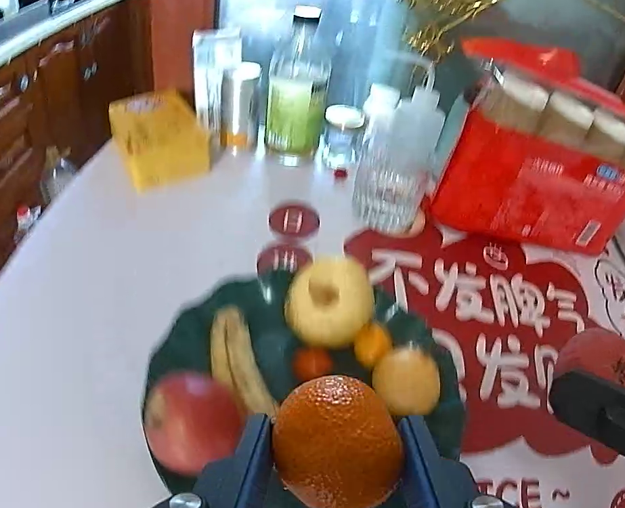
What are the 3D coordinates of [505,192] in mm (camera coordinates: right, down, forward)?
(213, -75, 427)

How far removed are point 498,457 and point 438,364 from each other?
0.10 m

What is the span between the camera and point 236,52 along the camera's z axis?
52.5cm

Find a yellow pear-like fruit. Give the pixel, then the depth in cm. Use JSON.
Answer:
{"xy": [330, 300], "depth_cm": 31.1}

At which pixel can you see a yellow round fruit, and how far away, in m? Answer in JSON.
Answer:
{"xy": [407, 381], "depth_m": 0.278}

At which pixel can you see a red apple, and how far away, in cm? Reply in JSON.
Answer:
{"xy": [194, 432], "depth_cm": 21.6}

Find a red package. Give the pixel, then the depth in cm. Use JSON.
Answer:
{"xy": [542, 168], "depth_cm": 40.0}

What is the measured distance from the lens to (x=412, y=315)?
0.35 metres

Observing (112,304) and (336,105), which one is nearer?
(112,304)

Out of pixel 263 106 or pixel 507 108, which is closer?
pixel 507 108

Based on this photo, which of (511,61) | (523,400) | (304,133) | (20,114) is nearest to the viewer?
(523,400)

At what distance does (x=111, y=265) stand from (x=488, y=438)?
38.9 centimetres

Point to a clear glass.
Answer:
(386,188)

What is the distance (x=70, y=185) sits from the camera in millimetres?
474

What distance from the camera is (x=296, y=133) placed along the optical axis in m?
0.51

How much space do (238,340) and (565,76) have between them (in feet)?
1.39

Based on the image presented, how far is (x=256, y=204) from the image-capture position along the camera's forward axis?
1.555 ft

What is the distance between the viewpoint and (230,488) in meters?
0.08

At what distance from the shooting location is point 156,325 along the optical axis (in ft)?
1.13

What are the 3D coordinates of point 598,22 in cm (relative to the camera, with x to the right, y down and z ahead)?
(40.0, -36.1, 42.9)

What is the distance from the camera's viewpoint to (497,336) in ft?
1.25

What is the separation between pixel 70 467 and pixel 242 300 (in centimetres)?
19.8

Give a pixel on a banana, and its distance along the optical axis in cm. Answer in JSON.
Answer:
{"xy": [234, 361], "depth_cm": 28.5}
